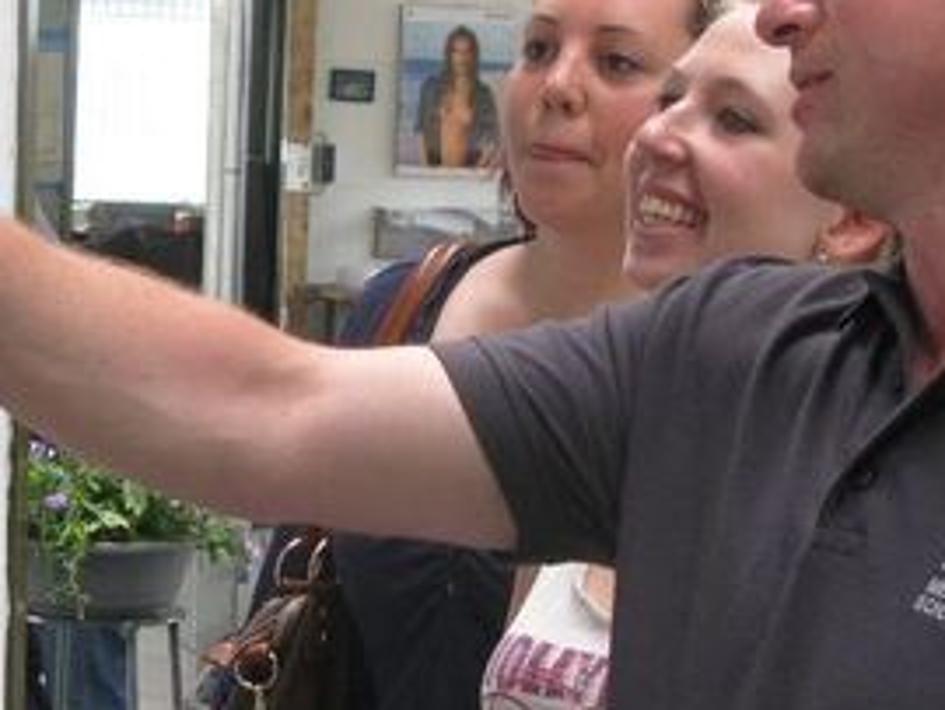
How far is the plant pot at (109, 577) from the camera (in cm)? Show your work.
Edges: (25, 581), (187, 581)
Real size ≈ 25.2 cm
Size in pixels = 187 − 25 = 162 px
Focal length ≈ 2390 px
Distance = focal length × real size ÷ size in pixels = 2390 × 25.2 ÷ 162 = 371.8 cm
